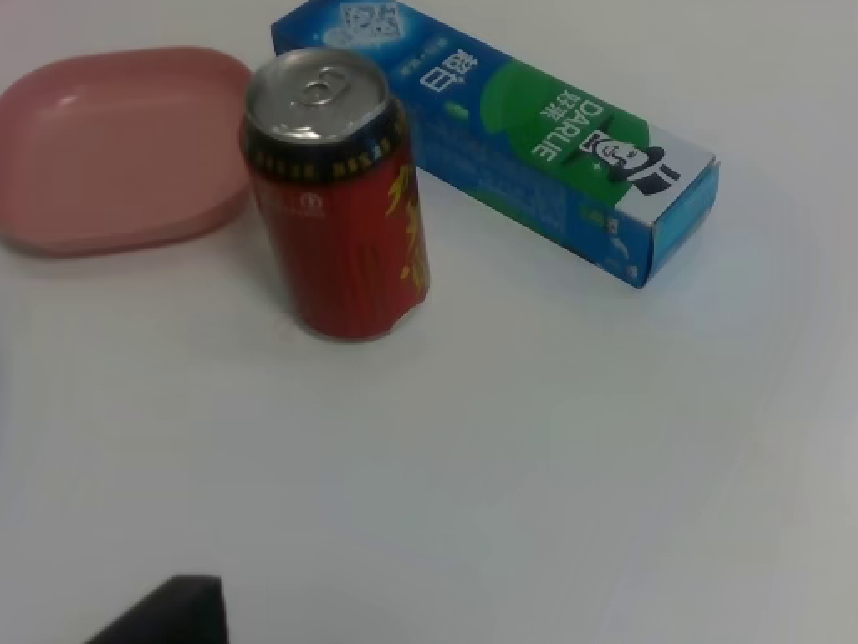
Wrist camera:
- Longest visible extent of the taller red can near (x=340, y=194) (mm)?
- 125mm.
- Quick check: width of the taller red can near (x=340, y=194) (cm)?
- 6.5cm.
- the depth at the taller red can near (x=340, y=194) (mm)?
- 390mm.
